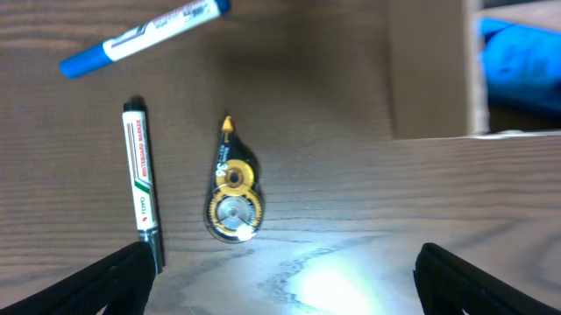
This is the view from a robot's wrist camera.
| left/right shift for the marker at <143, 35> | Left by 0.107 m. |
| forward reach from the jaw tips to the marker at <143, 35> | 0.167 m. |
